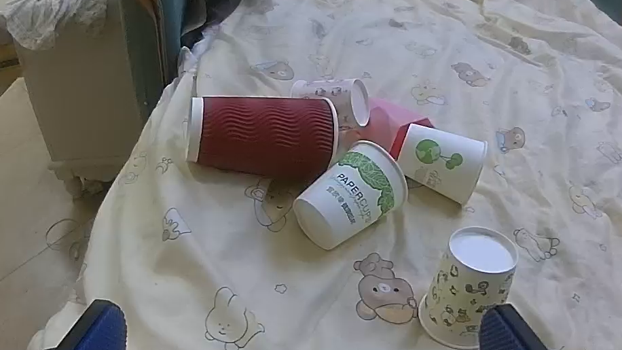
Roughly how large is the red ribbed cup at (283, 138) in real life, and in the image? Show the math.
Physical size ≈ 13.0 cm
Opposite edges: (189, 135), (336, 140)
Size in pixels = sqrt((336 - 189)^2 + (140 - 135)^2) = 147 px
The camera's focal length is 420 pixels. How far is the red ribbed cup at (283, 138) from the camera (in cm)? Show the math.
Depth = focal length * physical size / size in pixels = 420 * 13.0 / 147 = 37.1 cm
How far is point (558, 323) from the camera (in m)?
0.30
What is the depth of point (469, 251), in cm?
27.3
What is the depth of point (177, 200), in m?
0.33
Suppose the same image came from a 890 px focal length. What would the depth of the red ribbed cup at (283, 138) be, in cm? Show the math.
Depth = focal length * physical size / size in pixels = 890 * 13.0 / 147 = 78.7 cm
